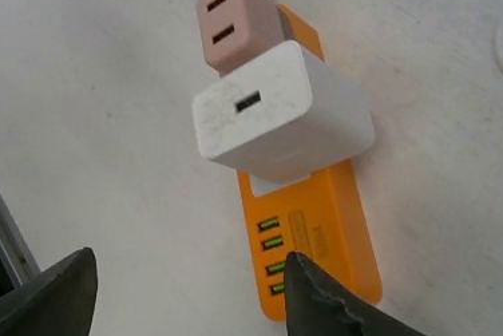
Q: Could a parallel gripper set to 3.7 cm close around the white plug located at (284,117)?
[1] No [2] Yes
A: 1
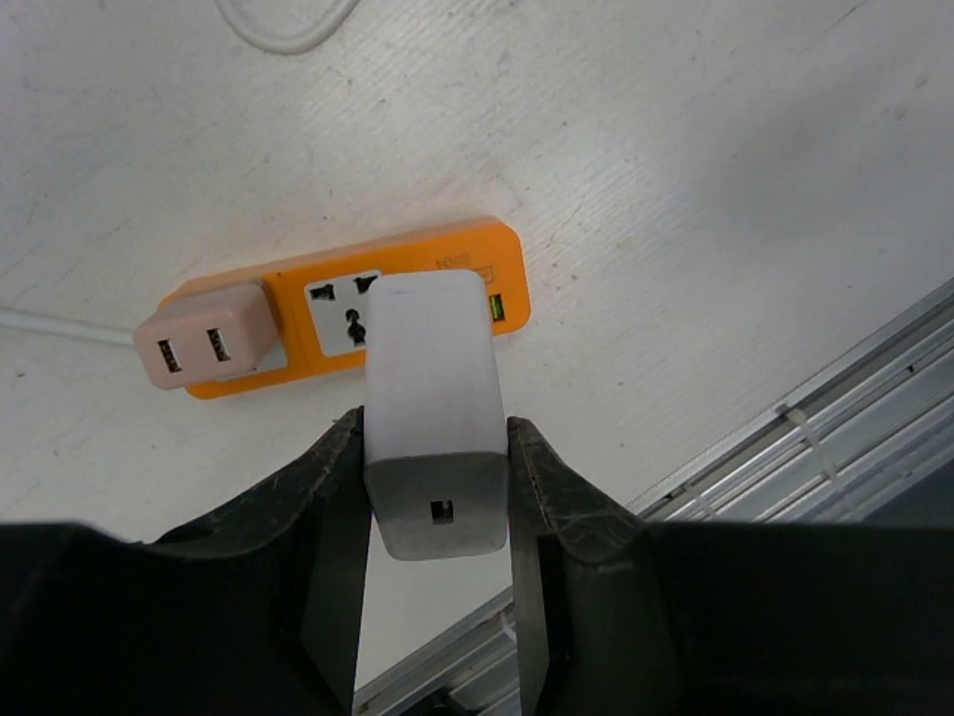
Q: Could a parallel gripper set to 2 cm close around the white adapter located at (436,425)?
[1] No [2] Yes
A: 1
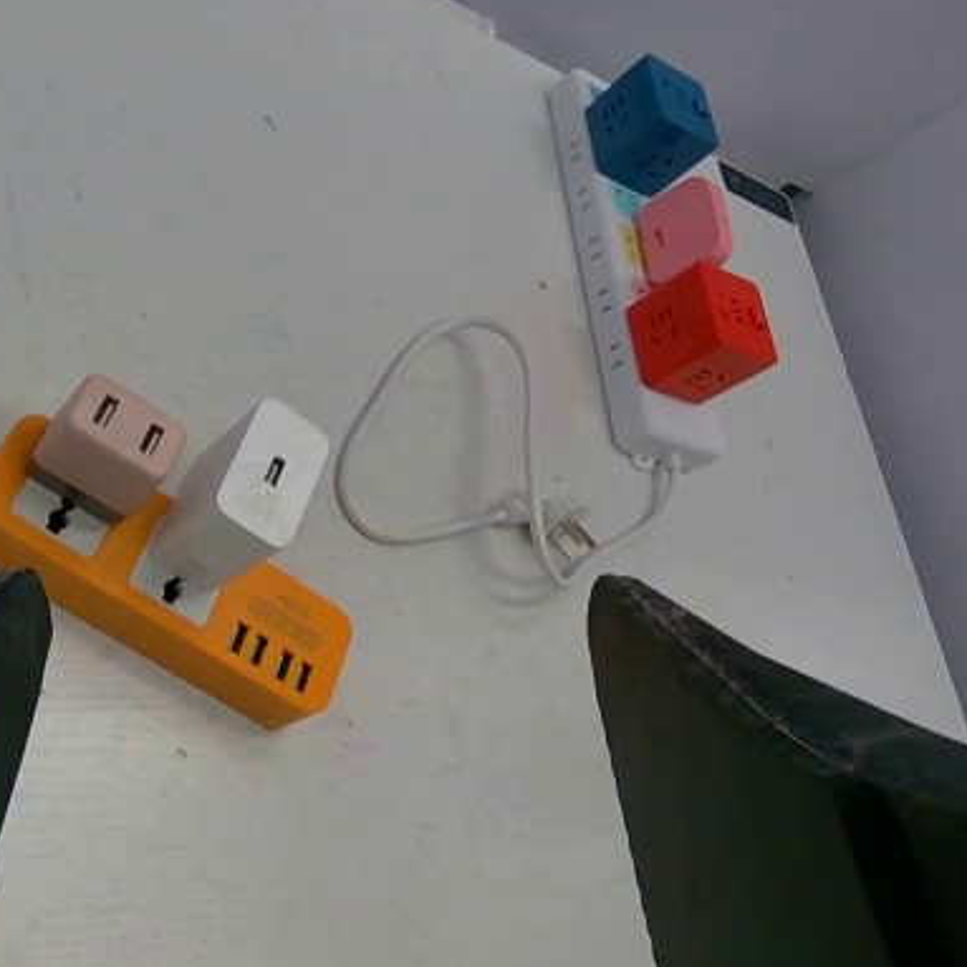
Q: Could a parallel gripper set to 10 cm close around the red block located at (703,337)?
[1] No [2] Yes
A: 2
